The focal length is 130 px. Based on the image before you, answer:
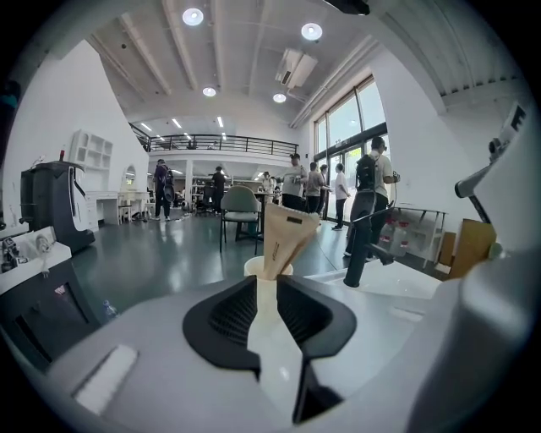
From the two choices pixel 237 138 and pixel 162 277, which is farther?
pixel 237 138

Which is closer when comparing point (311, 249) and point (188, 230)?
point (311, 249)

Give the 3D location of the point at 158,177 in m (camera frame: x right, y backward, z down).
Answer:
(-2.821, -2.636, -0.969)

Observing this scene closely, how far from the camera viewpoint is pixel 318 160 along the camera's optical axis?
4.986m

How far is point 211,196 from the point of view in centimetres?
407.9

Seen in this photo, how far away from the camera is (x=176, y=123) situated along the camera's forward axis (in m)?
5.452

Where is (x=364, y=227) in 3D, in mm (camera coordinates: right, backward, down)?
(230, -259, 32)

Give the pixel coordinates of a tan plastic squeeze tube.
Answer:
(286, 235)

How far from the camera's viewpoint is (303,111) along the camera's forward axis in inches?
186.93

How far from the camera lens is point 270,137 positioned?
616.1cm

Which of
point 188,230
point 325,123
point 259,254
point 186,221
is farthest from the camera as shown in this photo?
point 325,123

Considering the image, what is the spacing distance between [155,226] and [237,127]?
5.912 m

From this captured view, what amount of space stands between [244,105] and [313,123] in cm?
363.6

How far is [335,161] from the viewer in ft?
13.486

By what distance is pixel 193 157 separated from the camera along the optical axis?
4.971m

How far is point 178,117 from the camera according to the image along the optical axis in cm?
503.3

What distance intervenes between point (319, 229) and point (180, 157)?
6.212 m

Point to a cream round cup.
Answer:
(252, 267)

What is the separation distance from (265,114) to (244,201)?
6.843 metres
